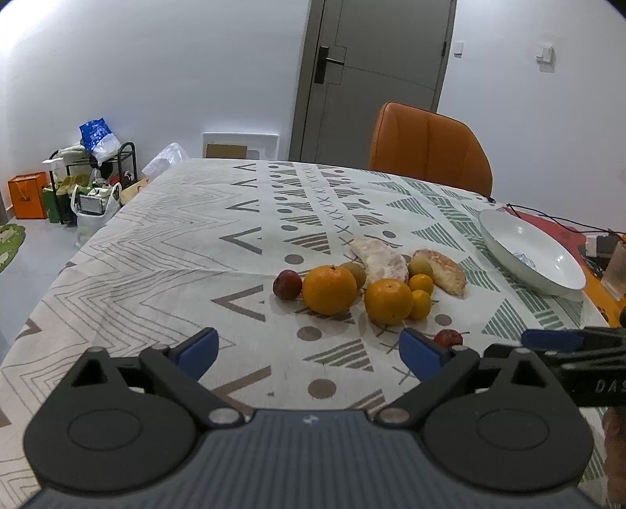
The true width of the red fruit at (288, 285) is 1 inch.
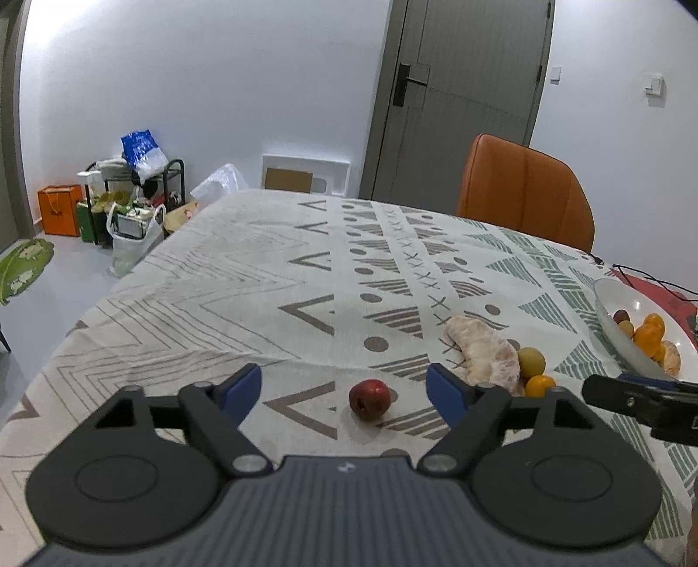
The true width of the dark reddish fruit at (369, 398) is 1 inch.
